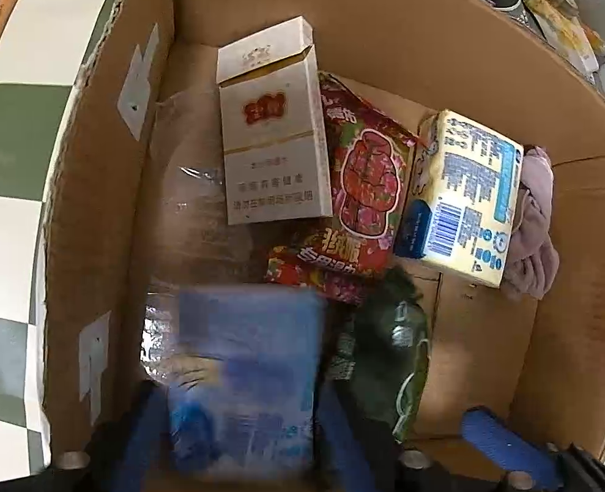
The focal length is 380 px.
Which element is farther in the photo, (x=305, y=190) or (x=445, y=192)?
(x=445, y=192)

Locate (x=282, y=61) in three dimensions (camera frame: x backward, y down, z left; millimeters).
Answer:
(-171, -92, 7)

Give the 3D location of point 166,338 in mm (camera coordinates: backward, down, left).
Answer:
(-190, 50, 73)

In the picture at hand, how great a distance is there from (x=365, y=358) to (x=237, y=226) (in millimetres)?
99

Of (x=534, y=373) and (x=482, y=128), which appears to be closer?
(x=482, y=128)

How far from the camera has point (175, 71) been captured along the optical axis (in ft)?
0.632

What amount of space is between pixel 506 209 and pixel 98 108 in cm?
21.5

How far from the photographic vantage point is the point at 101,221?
130 millimetres

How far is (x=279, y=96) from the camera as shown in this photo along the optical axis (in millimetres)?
174

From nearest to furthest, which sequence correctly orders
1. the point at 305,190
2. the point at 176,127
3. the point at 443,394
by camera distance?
the point at 305,190 → the point at 176,127 → the point at 443,394

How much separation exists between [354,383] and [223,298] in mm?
90

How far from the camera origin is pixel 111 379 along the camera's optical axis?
0.543ft

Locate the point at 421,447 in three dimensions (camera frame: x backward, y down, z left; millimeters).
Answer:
(-232, 140, -91)

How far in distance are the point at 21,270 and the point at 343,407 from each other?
194 millimetres

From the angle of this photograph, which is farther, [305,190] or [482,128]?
[482,128]

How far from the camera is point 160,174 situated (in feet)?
0.629

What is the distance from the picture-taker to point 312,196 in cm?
16.8

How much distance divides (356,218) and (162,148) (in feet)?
0.362

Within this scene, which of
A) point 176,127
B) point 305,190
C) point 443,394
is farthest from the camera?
point 443,394

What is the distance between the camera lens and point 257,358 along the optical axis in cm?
15.6

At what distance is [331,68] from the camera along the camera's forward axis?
0.704ft

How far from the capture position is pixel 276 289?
16.7 centimetres

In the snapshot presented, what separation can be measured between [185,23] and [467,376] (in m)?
0.299
